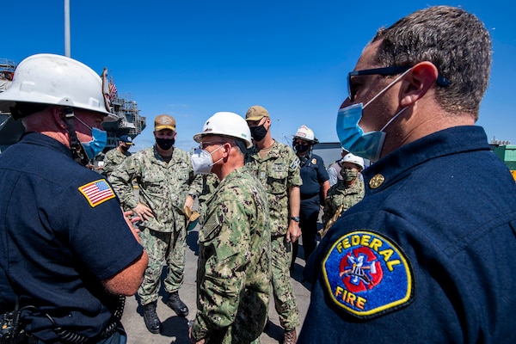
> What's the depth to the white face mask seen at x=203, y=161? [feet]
4.1 ft
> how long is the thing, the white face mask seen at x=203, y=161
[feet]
0.5 ft
